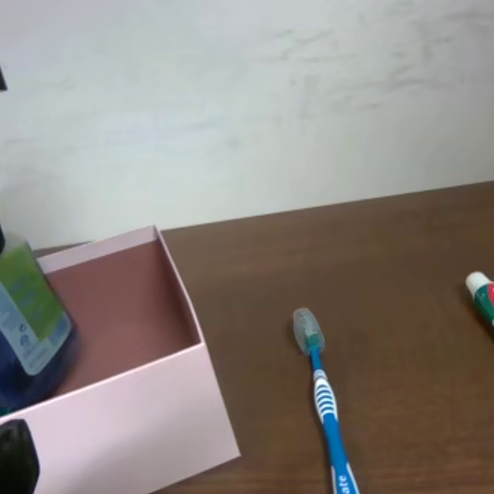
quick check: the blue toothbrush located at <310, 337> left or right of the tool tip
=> right
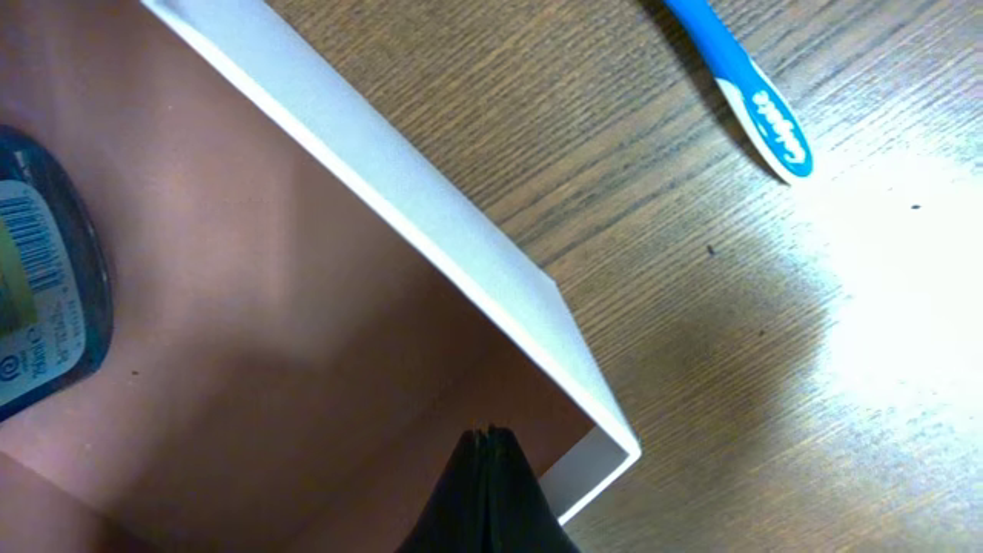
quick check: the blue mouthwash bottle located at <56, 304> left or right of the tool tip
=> left
